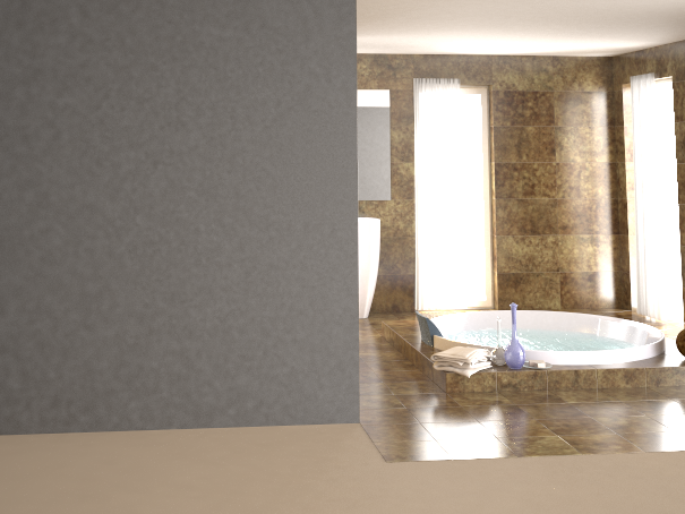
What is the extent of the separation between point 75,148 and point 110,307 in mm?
897

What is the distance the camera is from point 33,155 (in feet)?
17.8

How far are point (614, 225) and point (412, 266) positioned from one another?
2095mm

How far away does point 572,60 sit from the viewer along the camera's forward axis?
9.84 metres

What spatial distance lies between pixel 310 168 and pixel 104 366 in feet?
5.15

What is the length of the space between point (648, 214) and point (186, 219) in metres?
5.28

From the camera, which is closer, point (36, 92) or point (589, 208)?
point (36, 92)

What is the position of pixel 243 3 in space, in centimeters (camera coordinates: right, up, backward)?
(-57, 145, -552)

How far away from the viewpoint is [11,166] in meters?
5.40

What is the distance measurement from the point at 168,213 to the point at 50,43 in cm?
117

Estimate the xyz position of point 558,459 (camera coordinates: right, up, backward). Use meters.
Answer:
(1.06, -0.96, -5.25)

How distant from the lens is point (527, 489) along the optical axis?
479cm

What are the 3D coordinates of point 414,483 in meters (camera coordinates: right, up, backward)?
(0.32, -1.00, -4.85)

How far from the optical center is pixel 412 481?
4.88m

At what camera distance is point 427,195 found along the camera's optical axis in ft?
31.8

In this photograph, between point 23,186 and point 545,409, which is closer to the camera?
point 23,186

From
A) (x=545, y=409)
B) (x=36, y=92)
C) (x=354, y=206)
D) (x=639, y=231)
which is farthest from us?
(x=639, y=231)

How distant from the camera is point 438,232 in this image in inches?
385

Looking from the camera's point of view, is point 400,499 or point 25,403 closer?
point 400,499

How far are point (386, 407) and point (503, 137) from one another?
434 cm

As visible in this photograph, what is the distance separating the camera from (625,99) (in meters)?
9.76

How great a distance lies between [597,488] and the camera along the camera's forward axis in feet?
15.8

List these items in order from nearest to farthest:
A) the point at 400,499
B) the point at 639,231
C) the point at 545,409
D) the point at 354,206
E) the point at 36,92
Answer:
1. the point at 400,499
2. the point at 36,92
3. the point at 354,206
4. the point at 545,409
5. the point at 639,231
